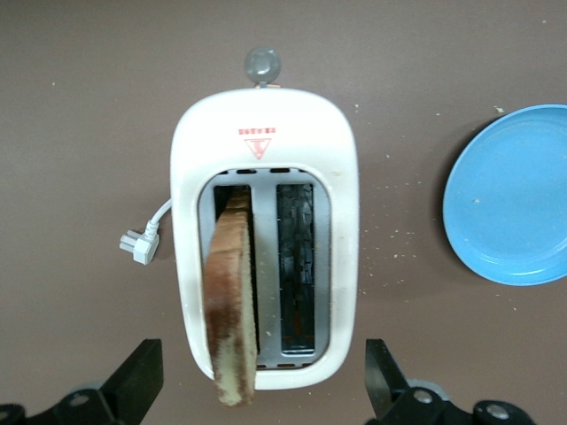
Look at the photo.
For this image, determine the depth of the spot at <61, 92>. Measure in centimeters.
35.8cm.
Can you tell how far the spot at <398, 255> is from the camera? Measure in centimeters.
40.5cm.
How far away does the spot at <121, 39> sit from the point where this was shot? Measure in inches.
13.7in.
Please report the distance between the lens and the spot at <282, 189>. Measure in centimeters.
23.7cm.
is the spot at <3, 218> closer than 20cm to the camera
No.
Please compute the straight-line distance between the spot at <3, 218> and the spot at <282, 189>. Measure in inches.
13.9in.
